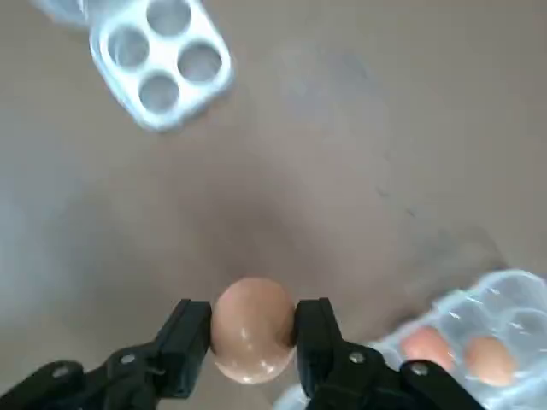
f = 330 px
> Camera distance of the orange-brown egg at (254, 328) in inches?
roughly 5 in
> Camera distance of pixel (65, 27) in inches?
roughly 12 in
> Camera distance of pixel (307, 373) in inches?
roughly 4 in
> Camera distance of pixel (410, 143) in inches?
roughly 13 in
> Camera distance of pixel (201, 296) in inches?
roughly 14 in
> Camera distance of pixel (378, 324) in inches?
roughly 14 in
